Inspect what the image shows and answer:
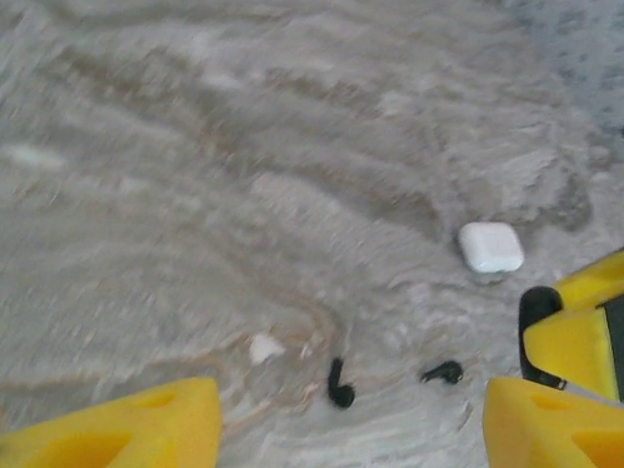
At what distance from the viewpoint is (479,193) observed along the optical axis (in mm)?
463

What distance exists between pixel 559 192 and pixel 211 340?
420 millimetres

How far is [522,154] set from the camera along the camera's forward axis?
532 mm

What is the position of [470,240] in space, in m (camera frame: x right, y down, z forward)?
(0.133, 0.006, 0.402)

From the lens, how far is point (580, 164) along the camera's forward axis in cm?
57.6

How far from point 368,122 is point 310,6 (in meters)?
0.154

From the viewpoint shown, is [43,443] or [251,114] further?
[251,114]

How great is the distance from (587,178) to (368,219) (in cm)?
34.2

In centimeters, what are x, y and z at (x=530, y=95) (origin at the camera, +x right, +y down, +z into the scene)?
(28.4, -17.9, 61.2)

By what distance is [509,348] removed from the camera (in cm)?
38.0

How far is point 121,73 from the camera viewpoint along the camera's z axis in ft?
1.186

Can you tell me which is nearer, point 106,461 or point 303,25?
point 106,461

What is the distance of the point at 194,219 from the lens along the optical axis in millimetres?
326

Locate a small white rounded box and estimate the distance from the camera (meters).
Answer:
[492,248], 0.402 meters

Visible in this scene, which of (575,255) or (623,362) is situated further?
(575,255)

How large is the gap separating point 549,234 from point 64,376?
0.431 metres

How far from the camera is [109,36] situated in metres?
0.375

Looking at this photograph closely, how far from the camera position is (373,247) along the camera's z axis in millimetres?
376
